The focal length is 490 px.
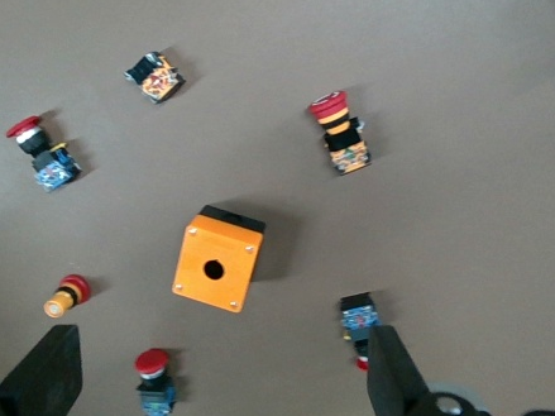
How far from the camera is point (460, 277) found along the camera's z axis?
52.3cm

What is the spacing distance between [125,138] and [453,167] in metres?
0.34

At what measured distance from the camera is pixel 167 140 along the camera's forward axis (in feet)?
1.68

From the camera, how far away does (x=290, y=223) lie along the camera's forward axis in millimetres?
526

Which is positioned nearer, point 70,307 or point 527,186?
point 527,186

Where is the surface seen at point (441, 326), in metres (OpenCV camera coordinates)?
(0.178, 0.128, 0.544)

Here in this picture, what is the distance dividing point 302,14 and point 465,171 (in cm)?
22.0

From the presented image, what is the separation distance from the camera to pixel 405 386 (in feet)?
0.40

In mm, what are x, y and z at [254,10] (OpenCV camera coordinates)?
(-22, -189, 458)

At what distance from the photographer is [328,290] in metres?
0.55

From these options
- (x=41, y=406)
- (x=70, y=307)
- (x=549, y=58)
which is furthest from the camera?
(x=70, y=307)

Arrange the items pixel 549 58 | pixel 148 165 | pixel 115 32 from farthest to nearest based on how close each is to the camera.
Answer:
1. pixel 148 165
2. pixel 115 32
3. pixel 549 58

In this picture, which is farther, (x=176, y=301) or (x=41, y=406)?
(x=176, y=301)

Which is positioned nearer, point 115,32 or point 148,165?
point 115,32

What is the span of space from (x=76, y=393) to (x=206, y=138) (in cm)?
37.7

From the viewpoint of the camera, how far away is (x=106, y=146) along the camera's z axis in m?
0.52

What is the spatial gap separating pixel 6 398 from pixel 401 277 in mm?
460

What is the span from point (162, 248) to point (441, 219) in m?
0.30

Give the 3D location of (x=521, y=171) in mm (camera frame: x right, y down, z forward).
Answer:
(237, -36, 478)

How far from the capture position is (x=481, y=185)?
48.7 cm

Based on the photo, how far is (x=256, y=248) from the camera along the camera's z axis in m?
0.47

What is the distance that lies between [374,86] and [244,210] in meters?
0.19

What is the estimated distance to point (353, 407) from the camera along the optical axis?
1.948 feet
